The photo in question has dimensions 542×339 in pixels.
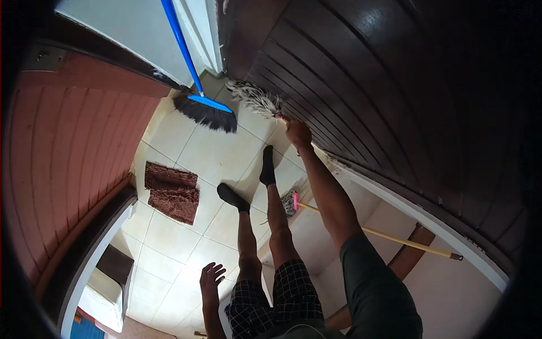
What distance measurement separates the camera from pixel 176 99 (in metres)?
0.830

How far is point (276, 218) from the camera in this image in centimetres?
79.9

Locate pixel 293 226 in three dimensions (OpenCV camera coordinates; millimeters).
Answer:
(181, 425, 1209)

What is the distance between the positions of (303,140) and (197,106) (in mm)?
646

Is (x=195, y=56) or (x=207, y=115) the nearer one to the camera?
(x=195, y=56)

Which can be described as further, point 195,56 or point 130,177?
point 130,177

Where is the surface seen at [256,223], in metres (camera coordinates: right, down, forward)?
(-0.085, 0.404, 1.228)

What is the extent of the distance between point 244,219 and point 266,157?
1.269ft

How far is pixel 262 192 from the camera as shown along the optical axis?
1.142 metres

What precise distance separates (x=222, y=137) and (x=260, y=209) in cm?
55.9

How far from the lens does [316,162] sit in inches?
18.38

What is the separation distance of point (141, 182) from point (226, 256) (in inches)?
34.40

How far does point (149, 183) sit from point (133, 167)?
0.571 feet

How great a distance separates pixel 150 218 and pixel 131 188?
0.893ft

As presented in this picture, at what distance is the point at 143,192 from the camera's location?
0.942 meters

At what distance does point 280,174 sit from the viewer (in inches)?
60.60

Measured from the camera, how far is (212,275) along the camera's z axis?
435mm

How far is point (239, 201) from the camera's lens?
3.625ft

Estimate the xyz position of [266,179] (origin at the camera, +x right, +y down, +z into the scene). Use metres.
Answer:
(-0.011, 0.068, 1.056)

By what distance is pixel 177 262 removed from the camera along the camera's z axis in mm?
1217
